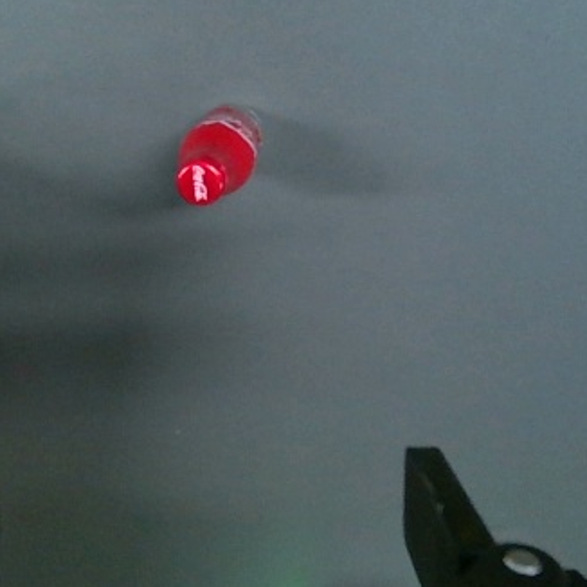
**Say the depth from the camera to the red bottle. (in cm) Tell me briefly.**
Somewhere near 41.5 cm.

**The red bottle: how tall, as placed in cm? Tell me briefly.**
It stands 18.9 cm high.

